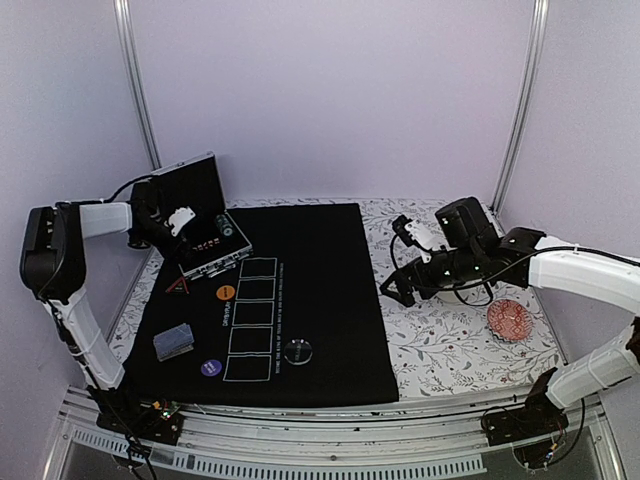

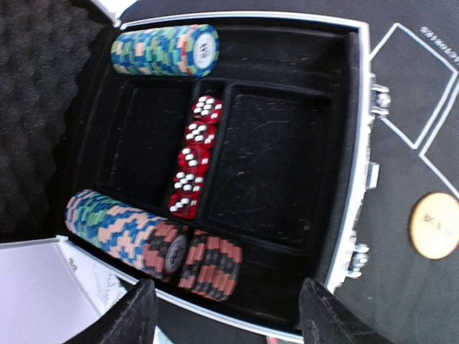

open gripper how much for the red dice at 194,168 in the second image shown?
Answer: 20 millimeters
